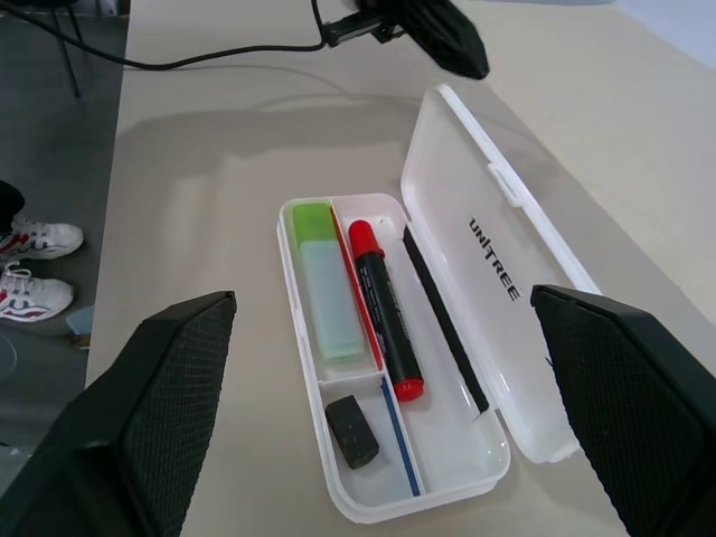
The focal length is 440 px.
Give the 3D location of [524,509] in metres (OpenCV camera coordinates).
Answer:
(0.083, 0.116, 0.207)

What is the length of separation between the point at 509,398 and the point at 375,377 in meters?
0.068

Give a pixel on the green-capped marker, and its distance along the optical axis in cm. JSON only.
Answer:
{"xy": [326, 280], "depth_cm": 27.4}

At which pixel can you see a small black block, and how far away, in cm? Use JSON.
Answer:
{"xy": [350, 430], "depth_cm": 21.4}

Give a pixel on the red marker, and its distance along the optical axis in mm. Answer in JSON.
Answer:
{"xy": [383, 311], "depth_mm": 256}

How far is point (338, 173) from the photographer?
363mm

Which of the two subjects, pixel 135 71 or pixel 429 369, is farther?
pixel 135 71

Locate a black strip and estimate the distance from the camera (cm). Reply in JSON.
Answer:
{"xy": [443, 320], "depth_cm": 26.6}

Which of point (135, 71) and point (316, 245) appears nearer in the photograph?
point (316, 245)

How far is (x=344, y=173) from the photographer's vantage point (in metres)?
0.364

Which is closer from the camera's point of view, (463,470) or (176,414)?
(176,414)

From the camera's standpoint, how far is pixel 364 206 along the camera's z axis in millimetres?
321

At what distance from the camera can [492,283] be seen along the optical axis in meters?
0.228

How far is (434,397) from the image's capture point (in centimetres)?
23.6

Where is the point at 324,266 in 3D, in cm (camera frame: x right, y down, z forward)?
(-1.6, 0.0, 27.9)

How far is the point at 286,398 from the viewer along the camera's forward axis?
23.3cm

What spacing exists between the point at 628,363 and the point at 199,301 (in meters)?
0.077

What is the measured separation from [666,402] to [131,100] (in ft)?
1.450

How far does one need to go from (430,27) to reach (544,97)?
265 millimetres

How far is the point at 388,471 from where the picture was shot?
210 millimetres

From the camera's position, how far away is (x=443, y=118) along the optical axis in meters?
0.257
